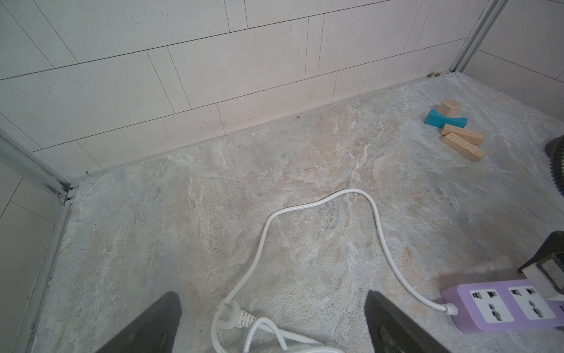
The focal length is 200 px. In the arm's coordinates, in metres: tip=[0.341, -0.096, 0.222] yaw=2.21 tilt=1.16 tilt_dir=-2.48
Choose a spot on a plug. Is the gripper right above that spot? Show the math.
Plug: pixel (232, 314)
Spot straight below the gripper: (283, 336)
Error right in the picture ≈ -0.065 m
Error up in the picture ≈ 0.023 m
Picture right, in the arm's axes = (cos(yaw), sin(yaw)) = (cos(2.21), sin(2.21)) = (-0.597, 0.803)
Picture up, in the arm's axes = (-sin(yaw), cos(yaw)) = (-0.803, -0.597)
Move = error right * picture right + error up * picture up = -0.065 * (-0.597, 0.803) + 0.023 * (-0.803, -0.597) = (0.020, -0.066) m
Goal = tip + move = (0.341, -0.096) + (0.020, -0.066) = (0.361, -0.162) m
Distance to move = sqrt(0.020^2 + (-0.066)^2) = 0.069 m
Lined up (within 0.02 m)? 0.069 >= 0.02, so no
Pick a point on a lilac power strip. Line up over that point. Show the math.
Lilac power strip: pixel (503, 305)
Spot straight below the gripper: (283, 336)
Error right in the picture ≈ 0.280 m
Error up in the picture ≈ 0.028 m
Picture right, in the arm's axes = (cos(yaw), sin(yaw)) = (cos(2.21), sin(2.21)) = (-0.597, 0.803)
Picture up, in the arm's axes = (-sin(yaw), cos(yaw)) = (-0.803, -0.597)
Move = error right * picture right + error up * picture up = 0.280 * (-0.597, 0.803) + 0.028 * (-0.803, -0.597) = (-0.190, 0.208) m
Goal = tip + move = (0.341, -0.096) + (-0.190, 0.208) = (0.151, 0.112) m
Distance to move = sqrt((-0.190)^2 + 0.208^2) = 0.282 m
Lined up already (within 0.02 m)? 0.282 >= 0.02, so no
